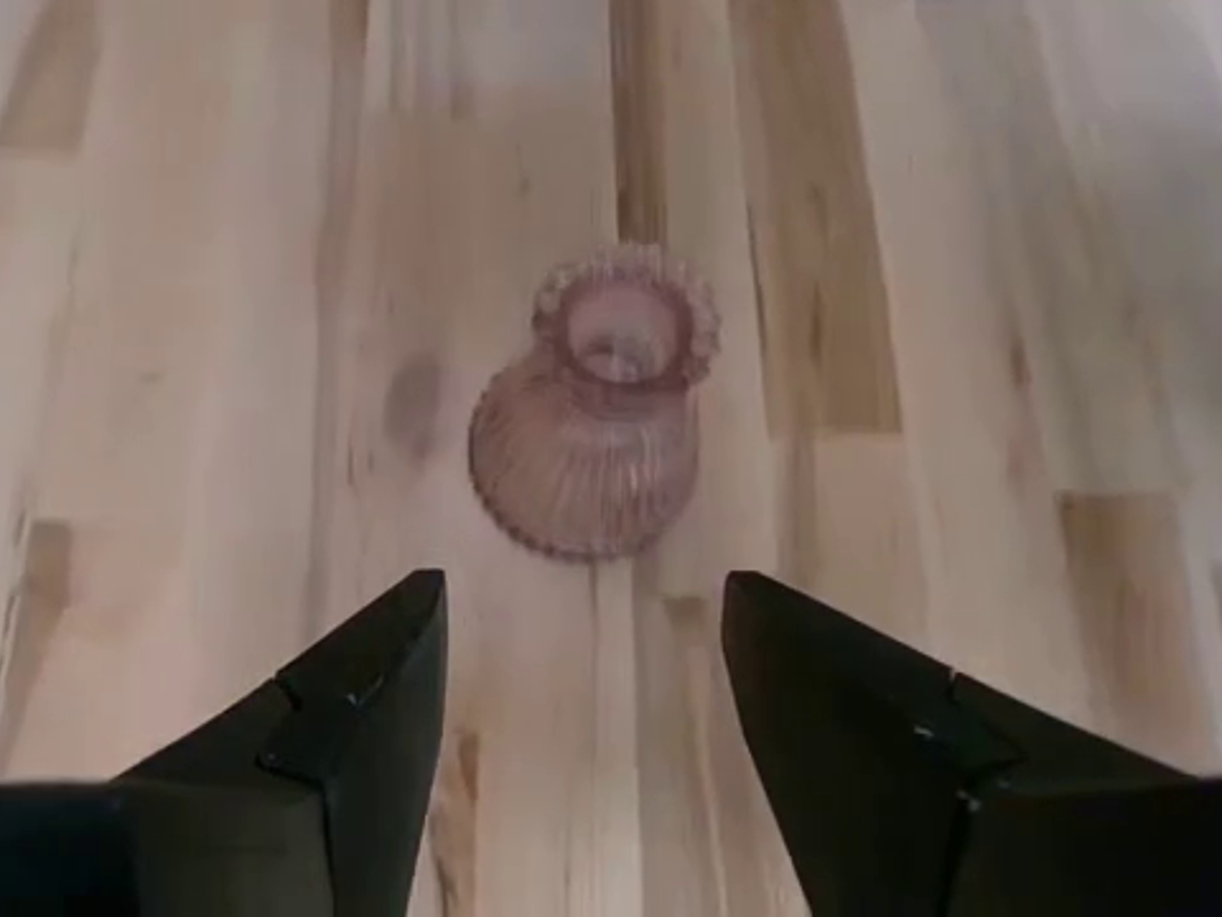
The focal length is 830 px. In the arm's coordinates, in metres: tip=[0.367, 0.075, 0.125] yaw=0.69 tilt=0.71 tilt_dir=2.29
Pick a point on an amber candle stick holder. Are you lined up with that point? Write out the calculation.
Amber candle stick holder: pixel (584, 436)
Spot straight below the gripper: (569, 693)
Gap right in the image: about 0.003 m
Gap up in the image: about 0.061 m
Image right, in the arm's axes = (cos(yaw), sin(yaw)) = (cos(0.69), sin(0.69)) = (0.771, 0.637)
Image up, in the arm's axes = (-sin(yaw), cos(yaw)) = (-0.637, 0.771)
Move = gap right * image right + gap up * image up = 0.003 * (0.771, 0.637) + 0.061 * (-0.637, 0.771) = (-0.037, 0.049) m
New position = tip + move = (0.367, 0.075) + (-0.037, 0.049) = (0.330, 0.124) m
Distance to move = sqrt((-0.037)^2 + 0.049^2) = 0.061 m
Lined up (within 0.02 m)? 0.061 >= 0.02, so no
